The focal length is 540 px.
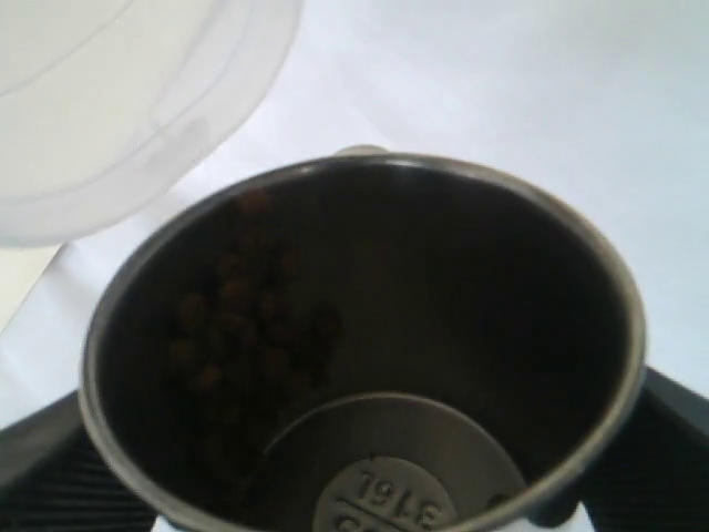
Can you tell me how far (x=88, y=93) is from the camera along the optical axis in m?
0.330

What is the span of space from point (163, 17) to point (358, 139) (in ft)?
0.460

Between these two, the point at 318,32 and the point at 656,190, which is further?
the point at 318,32

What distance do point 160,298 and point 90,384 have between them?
0.024 m

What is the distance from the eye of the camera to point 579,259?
91 millimetres

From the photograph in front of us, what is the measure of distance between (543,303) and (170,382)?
0.069 meters

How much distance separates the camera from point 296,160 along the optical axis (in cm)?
37.7

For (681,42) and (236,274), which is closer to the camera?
(236,274)

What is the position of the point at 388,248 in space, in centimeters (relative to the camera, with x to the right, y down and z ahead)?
(0.8, 0.1, 11.9)

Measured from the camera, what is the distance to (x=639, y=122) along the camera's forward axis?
0.317m

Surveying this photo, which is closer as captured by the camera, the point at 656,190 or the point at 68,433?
the point at 68,433

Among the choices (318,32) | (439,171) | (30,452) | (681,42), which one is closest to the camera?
(30,452)

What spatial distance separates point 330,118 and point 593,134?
0.165 metres

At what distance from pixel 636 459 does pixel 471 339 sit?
0.144 ft

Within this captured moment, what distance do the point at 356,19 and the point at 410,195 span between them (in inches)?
11.28

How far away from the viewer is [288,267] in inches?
4.64

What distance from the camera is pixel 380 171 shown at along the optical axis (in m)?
0.111

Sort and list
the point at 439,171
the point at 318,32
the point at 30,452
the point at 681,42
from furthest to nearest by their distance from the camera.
the point at 318,32 > the point at 681,42 > the point at 439,171 > the point at 30,452

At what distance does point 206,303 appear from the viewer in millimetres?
106

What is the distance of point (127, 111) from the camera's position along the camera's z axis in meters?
0.369

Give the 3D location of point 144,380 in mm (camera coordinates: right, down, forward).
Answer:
(-35, 23, 93)

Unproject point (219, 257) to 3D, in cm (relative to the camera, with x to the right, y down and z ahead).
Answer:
(-2.7, 0.2, 10.9)

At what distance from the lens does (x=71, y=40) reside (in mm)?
294
